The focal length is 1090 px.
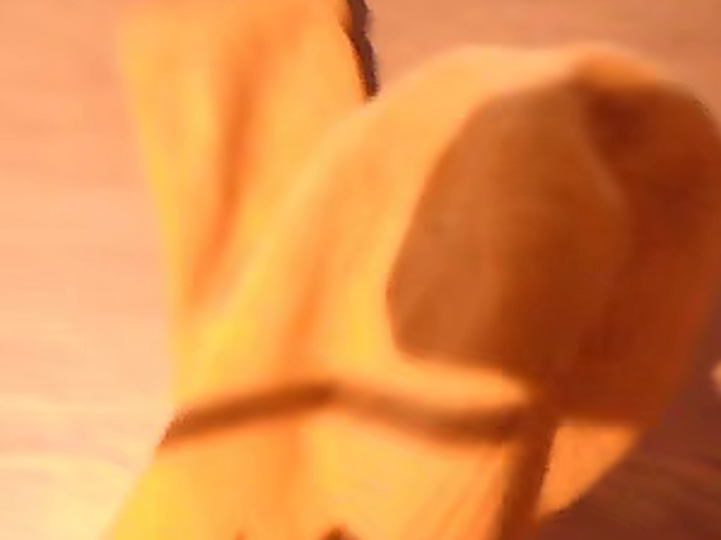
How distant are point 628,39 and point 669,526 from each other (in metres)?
0.145

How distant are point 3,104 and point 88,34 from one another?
0.033 metres

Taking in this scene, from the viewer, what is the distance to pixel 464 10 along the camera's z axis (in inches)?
13.39

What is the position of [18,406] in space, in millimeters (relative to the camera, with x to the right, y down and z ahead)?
(-101, 40, 321)

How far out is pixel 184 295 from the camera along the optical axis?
0.311 meters

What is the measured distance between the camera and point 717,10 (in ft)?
1.104

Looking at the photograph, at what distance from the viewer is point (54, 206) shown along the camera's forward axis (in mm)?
334

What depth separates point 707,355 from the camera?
31.5 centimetres

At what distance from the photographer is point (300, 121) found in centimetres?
32.2

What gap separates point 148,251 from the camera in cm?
32.9

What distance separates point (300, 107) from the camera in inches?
12.76

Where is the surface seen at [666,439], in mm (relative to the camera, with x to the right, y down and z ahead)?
(88, 49, 310)

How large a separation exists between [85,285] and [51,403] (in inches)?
1.44

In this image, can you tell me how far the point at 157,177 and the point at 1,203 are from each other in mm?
50

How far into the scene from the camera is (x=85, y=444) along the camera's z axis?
0.318 meters

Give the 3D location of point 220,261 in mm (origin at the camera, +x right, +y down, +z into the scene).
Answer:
(-40, -2, 313)
